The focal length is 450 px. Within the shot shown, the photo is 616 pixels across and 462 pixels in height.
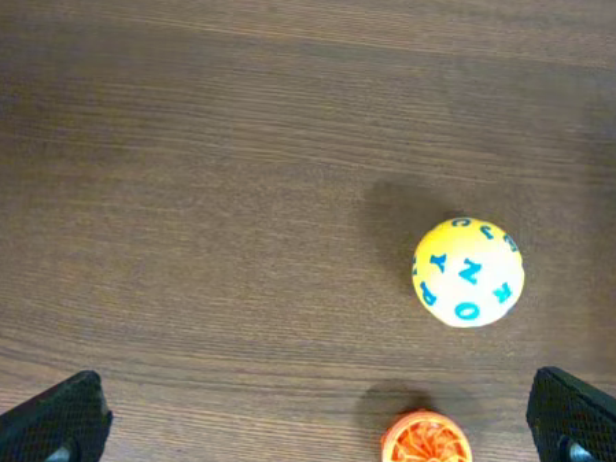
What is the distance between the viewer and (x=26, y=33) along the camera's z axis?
1.190ft

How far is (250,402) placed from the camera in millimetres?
289

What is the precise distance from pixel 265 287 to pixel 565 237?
21.6 cm

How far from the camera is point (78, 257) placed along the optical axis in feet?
1.037

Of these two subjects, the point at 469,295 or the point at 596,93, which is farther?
the point at 596,93

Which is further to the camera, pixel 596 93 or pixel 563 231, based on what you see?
pixel 596 93

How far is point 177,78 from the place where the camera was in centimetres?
34.9

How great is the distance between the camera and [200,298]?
1.006ft

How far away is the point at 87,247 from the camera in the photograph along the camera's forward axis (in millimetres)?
318

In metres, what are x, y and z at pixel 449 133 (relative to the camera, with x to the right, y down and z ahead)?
(0.106, -0.073, 0.331)

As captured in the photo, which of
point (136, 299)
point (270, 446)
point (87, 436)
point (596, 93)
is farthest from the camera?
point (596, 93)

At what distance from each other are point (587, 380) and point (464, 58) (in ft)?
0.824

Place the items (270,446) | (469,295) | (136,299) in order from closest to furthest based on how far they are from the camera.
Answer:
(469,295), (270,446), (136,299)

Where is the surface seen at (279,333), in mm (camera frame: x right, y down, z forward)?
(-19, 69, 299)

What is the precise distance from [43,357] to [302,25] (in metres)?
0.308

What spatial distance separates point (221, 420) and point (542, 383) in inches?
9.51

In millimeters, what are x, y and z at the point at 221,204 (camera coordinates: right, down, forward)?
(-62, -19, 323)

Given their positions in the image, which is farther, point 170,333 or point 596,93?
point 596,93

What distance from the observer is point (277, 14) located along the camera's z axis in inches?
14.21

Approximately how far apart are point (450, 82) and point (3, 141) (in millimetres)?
342

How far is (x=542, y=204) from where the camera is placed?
0.316m

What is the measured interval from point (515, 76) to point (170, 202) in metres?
0.279

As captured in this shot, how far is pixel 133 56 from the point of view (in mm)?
355
